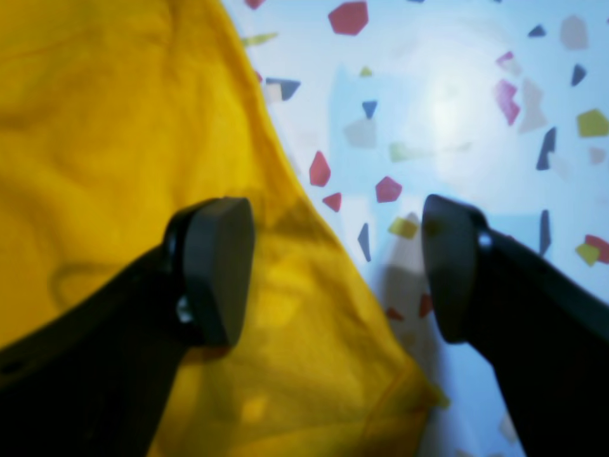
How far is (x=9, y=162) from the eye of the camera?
0.131 m

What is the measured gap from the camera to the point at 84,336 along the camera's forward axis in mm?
61

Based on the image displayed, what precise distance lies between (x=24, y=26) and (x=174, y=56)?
0.054 metres

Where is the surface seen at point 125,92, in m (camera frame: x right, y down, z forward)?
(-0.067, -0.051, 0.136)

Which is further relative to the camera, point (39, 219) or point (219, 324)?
point (39, 219)

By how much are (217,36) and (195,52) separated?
0.42 inches

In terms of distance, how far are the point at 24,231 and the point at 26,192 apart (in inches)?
0.54

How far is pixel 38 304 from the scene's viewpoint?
0.128m

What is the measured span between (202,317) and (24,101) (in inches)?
4.47

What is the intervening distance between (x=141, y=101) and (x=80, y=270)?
0.066 m

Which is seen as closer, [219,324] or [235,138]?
[219,324]

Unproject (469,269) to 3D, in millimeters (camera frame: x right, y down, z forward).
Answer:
(39, 10, 79)

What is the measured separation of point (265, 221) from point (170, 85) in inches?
2.50

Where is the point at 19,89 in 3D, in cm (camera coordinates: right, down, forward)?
(-10.3, -5.0, 13.3)

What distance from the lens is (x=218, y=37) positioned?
137 millimetres

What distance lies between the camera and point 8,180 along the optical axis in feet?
0.426

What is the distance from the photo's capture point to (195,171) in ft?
0.446

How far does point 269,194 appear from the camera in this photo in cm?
13.6

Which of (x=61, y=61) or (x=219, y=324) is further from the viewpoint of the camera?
(x=61, y=61)

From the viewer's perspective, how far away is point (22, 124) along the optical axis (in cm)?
13.4

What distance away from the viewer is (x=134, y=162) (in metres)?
0.137
